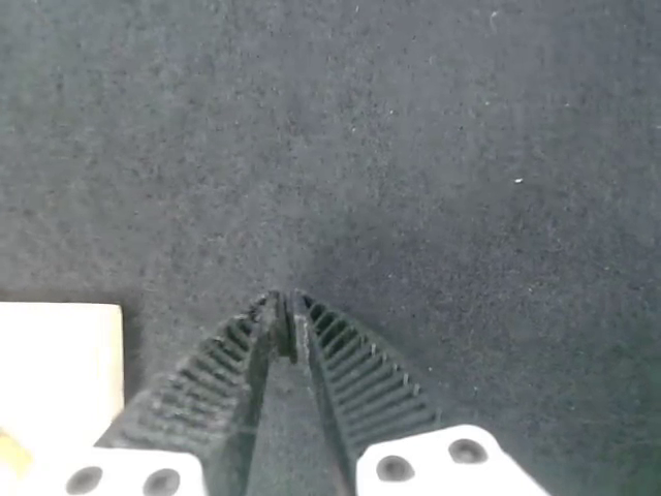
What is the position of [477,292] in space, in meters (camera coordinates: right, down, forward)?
(0.045, 0.015, 0.139)

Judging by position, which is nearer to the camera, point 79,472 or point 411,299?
point 79,472

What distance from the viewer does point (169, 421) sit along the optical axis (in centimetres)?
8.4

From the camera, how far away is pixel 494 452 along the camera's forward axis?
0.251ft

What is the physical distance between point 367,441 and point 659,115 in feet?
0.425

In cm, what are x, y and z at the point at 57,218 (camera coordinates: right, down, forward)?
(-7.7, -0.6, 13.7)

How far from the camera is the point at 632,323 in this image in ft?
0.461

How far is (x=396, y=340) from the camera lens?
140 mm

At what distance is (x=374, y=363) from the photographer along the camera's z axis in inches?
3.88

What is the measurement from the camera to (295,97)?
136mm

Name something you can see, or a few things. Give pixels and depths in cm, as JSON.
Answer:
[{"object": "tray", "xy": [57, 350], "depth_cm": 13.8}]

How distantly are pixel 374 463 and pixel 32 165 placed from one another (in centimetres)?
12.4

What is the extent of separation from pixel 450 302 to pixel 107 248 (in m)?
0.102

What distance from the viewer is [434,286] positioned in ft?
0.456

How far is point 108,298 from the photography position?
0.452ft

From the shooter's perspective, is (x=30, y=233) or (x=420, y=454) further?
(x=30, y=233)

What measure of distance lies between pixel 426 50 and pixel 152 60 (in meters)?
0.079
